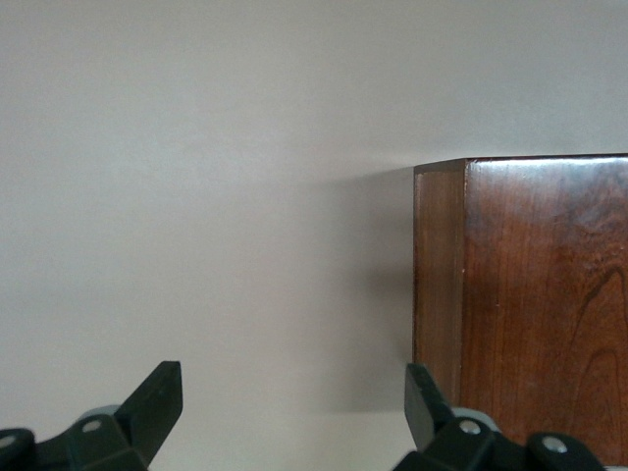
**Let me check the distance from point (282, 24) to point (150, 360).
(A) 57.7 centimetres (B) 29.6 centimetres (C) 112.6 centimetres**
A

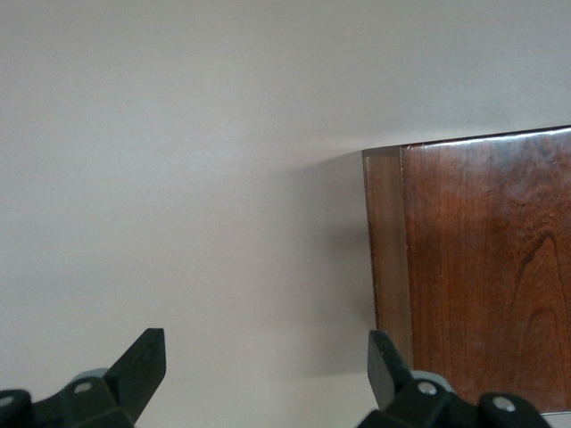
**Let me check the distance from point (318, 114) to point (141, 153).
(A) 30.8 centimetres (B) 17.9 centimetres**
A

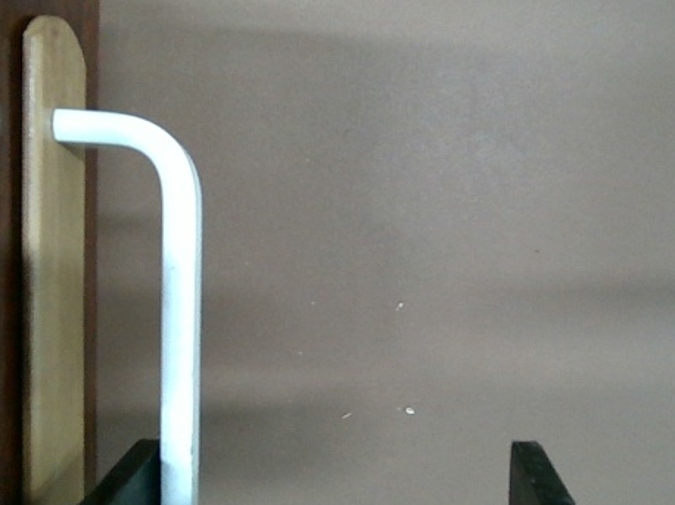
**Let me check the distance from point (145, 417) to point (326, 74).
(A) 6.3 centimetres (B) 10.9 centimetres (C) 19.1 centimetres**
C

